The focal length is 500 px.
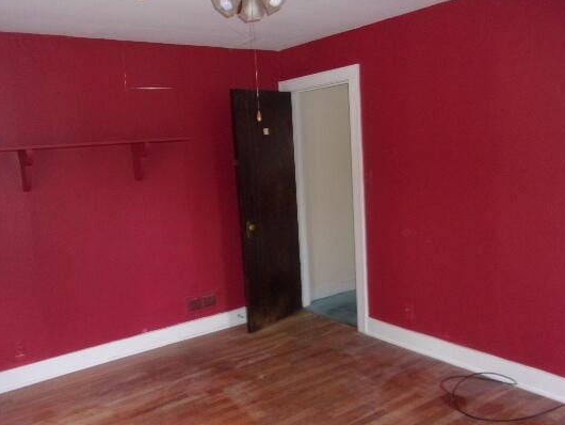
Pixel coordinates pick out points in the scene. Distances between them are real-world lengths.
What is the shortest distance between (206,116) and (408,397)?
259 cm

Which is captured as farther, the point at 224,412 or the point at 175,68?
the point at 175,68

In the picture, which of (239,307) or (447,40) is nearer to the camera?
(447,40)

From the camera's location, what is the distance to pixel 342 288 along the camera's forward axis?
5.16 meters

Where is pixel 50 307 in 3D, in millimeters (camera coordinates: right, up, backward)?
(-1618, -658, -3421)

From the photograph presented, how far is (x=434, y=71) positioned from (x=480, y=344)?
1.79m

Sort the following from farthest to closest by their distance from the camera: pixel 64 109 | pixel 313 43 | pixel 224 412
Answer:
pixel 313 43 → pixel 64 109 → pixel 224 412

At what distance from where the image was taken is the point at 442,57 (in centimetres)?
326

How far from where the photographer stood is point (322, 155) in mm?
4840

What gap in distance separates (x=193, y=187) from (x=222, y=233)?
1.57ft

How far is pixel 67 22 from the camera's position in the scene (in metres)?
3.09

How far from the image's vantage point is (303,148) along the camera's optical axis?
15.0 feet

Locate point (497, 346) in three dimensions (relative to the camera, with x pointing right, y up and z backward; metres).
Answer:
(1.34, -0.84, -3.18)

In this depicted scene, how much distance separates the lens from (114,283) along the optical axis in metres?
3.70

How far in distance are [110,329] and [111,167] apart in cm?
121

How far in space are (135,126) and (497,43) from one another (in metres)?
2.48

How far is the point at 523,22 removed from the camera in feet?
9.31

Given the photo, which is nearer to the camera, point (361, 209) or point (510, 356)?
point (510, 356)

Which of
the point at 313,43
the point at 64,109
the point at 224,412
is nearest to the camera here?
the point at 224,412

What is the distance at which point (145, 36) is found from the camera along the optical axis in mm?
3616

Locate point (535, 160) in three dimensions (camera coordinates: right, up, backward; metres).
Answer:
(1.40, 0.28, -2.86)

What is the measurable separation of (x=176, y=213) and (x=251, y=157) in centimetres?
75

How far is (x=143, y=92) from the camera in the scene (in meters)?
3.78
